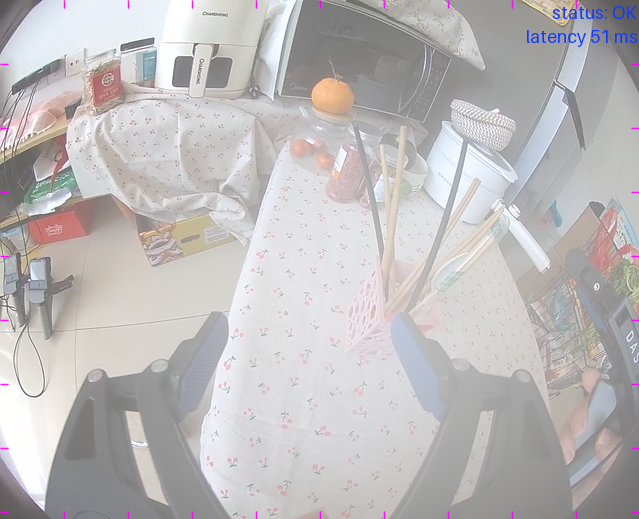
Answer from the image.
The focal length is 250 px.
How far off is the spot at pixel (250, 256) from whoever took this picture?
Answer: about 33.3 cm
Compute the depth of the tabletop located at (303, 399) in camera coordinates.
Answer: about 22.3 cm
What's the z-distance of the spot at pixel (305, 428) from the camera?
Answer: about 20.2 cm
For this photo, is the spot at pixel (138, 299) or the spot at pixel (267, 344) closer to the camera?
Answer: the spot at pixel (267, 344)
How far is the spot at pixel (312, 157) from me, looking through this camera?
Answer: about 48.9 cm
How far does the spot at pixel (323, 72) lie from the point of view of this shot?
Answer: about 42.7 cm
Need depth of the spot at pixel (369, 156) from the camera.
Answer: about 37.5 cm
